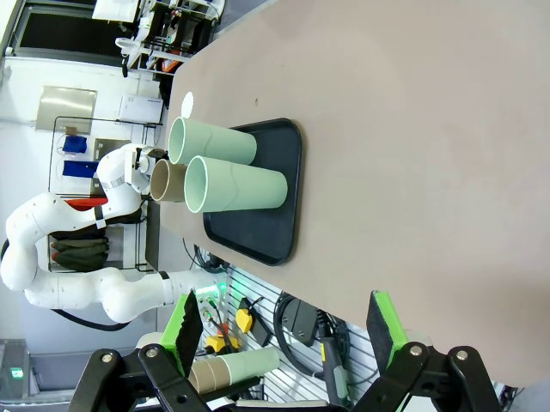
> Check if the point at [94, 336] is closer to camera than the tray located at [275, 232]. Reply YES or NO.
NO
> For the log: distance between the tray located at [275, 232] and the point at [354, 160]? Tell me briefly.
About 208mm, straight-line.
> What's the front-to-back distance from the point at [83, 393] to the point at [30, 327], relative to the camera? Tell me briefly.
Estimated 3093mm.
